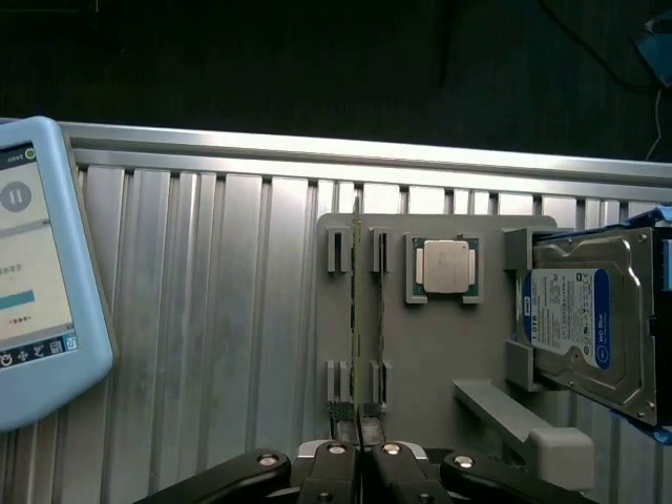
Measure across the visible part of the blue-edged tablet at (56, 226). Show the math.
Physical size ≈ 21.5 cm
Edges: (56, 125), (56, 407)
Size in pixels = 407 − 125 = 282 px
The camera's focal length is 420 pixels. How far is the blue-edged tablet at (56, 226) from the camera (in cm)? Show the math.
Depth = focal length × physical size ÷ size in pixels = 420 × 21.5 ÷ 282 = 32.0 cm
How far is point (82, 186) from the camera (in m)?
0.357
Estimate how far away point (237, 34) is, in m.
1.227
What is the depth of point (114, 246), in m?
0.351
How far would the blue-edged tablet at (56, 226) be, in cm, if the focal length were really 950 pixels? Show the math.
Depth = focal length × physical size ÷ size in pixels = 950 × 21.5 ÷ 282 = 72.4 cm
